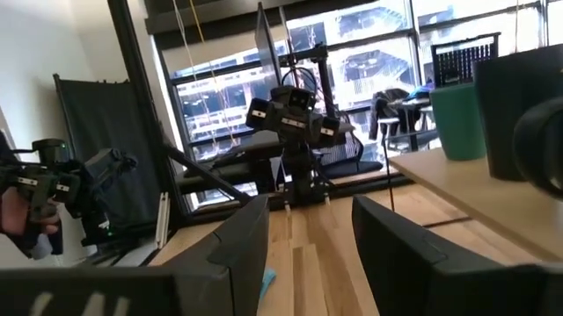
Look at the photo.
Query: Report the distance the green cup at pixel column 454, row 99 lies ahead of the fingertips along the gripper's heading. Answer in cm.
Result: The forward distance from the fingertips along the tool axis to the green cup at pixel column 454, row 99 is 28.8 centimeters.
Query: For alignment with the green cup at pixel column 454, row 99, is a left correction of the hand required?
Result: no
